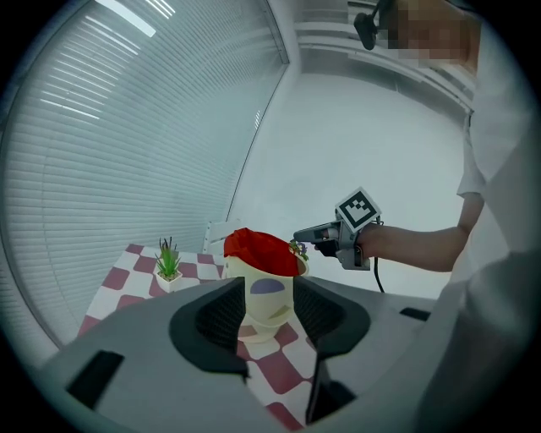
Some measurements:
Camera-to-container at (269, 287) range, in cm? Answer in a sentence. I'd estimate 18.5 cm.
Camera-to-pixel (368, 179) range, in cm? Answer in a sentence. I'd estimate 80.3 cm.
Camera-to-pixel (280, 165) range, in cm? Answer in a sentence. I'd estimate 100.6 cm.
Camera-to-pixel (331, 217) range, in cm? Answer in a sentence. I'd estimate 89.0 cm.
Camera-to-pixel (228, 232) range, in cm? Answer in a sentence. I'd estimate 84.5 cm.
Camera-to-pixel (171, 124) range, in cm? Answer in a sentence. I'd estimate 34.5 cm.
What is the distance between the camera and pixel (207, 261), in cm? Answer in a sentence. It's about 44.4 cm away.
